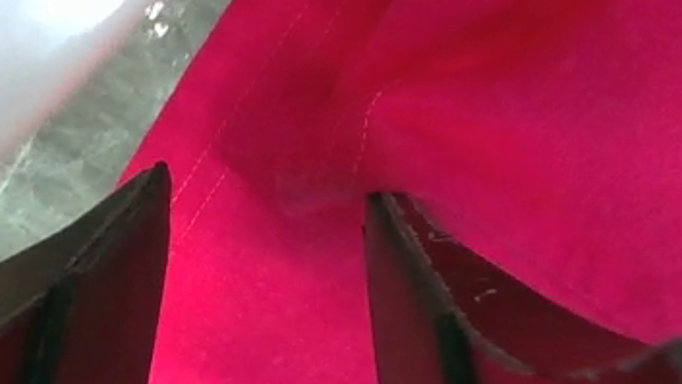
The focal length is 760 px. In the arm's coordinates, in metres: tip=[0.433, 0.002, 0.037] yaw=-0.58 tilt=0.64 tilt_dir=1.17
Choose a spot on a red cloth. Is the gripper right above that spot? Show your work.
Red cloth: pixel (541, 12)
Spot straight below the gripper: (277, 168)
Offset right in the picture ≈ 0.052 m
Offset up in the picture ≈ 0.035 m
Picture right, in the arm's axes = (cos(yaw), sin(yaw)) = (cos(-0.58), sin(-0.58)) = (0.836, -0.548)
Picture up, in the arm's axes = (-sin(yaw), cos(yaw)) = (0.548, 0.836)
Move = offset right × picture right + offset up × picture up = 0.052 × (0.836, -0.548) + 0.035 × (0.548, 0.836) = (0.063, 0.001) m
Target = tip + move = (0.433, 0.002) + (0.063, 0.001) = (0.496, 0.003) m
Length of the move = √(0.063² + 0.001²) = 0.063 m
Lined up (within 0.02 m)? 0.063 ≥ 0.02, so no
